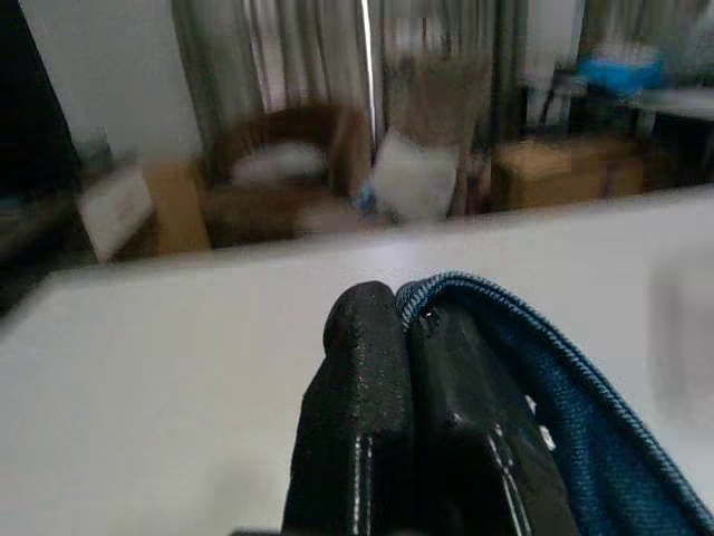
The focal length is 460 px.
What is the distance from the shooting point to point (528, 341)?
0.088 metres

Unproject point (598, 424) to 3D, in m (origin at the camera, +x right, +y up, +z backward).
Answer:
(0.045, -0.030, -0.087)

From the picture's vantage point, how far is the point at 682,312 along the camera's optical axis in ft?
1.419

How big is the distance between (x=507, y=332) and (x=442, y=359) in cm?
2.7

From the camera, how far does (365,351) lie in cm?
6.7

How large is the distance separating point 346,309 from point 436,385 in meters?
0.023

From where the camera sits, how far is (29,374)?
18.11 inches

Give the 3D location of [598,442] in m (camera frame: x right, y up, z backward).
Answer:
(0.045, -0.034, -0.087)

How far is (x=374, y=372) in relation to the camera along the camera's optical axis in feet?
0.206

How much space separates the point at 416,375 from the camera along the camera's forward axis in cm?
6.7

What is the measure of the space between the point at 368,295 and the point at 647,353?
0.393 m

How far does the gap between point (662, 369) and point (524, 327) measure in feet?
1.173

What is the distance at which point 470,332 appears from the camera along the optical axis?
7.4 cm

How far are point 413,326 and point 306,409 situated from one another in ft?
0.072

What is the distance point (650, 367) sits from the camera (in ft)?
1.212

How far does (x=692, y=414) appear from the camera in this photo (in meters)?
0.323

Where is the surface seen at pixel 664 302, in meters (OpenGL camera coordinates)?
(0.301, -0.036, -0.451)
